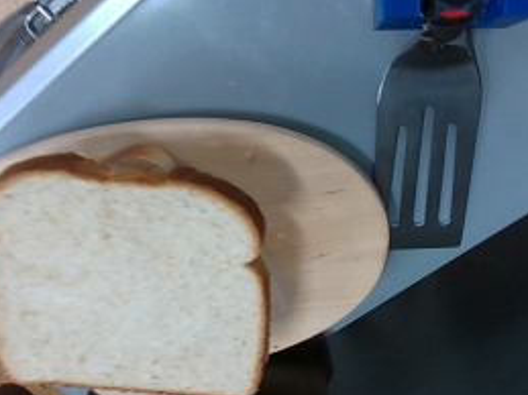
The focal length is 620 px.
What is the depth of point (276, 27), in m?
0.24
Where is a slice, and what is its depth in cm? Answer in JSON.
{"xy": [127, 275], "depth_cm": 22.8}
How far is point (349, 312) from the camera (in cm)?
29.0
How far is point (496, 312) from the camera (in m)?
0.47
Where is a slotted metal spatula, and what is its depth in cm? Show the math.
Pixel: (431, 90)
Opposite edges: (378, 136), (476, 140)
Span in pixels = √((476 - 378)² + (140 - 136)²) = 98 px
Physical span ≈ 4.1 cm
Depth = focal length · physical span / span in pixels = 620 · 4.1 / 98 = 25.9 cm
